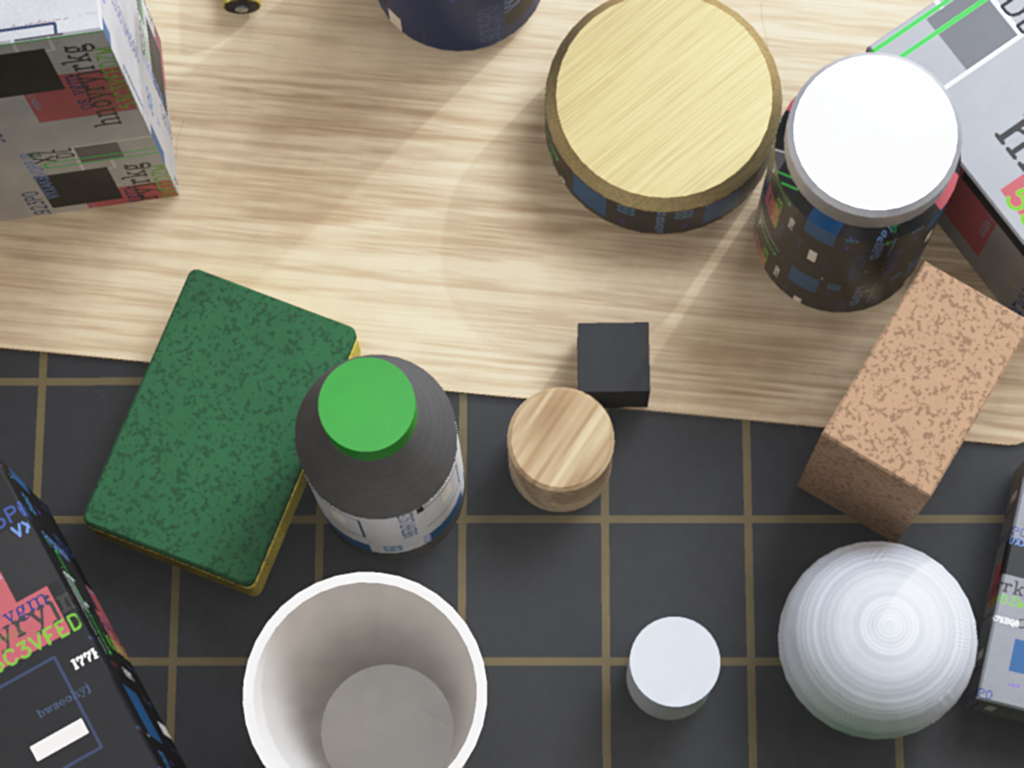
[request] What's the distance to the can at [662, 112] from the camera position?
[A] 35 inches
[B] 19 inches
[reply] A
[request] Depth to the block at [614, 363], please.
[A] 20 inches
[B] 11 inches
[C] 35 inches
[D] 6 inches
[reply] C
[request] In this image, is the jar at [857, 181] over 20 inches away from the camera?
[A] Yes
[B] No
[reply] A
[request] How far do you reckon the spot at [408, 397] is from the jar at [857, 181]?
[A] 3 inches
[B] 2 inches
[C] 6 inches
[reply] C
